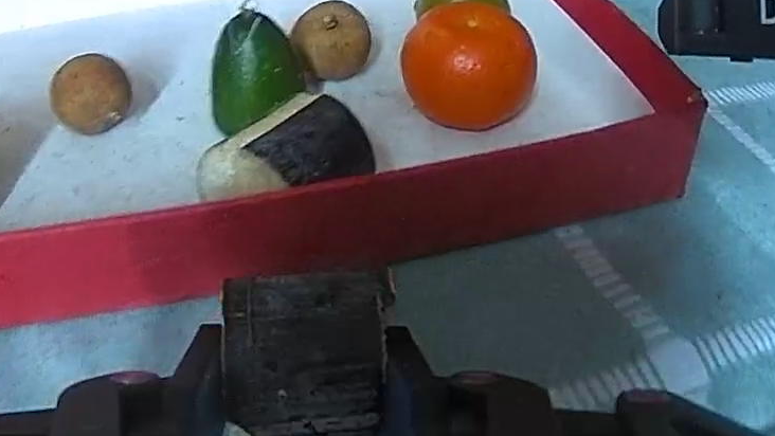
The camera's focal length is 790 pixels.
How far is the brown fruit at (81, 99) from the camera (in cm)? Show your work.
Physical span ~ 2.5 cm
Opposite edges: (58, 117), (122, 70)
Span in pixels = sqrt((122 - 58)**2 + (117 - 70)**2) = 79 px
Depth = focal length * physical span / span in pixels = 790 * 2.5 / 79 = 25.0 cm
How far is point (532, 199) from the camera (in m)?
0.197
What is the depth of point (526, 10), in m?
0.306
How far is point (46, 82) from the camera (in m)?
0.282
